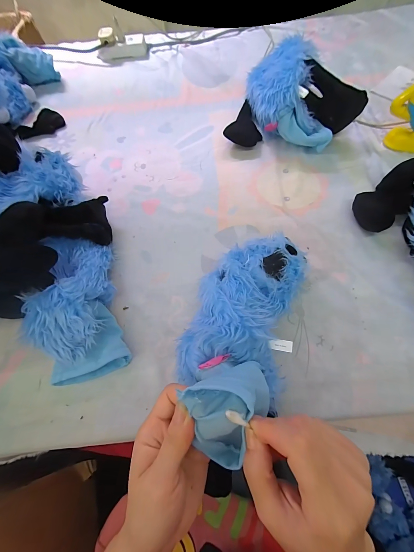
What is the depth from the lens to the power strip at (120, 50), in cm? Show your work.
Opposite edges: (98, 52), (147, 46)
Physical size across the view ≈ 13.2 cm
Size in pixels = √((147 - 98)² + (52 - 46)²) = 49 px
Focal length ≈ 240 px
Depth = focal length × physical size / size in pixels = 240 × 13.2 / 49 = 64.7 cm
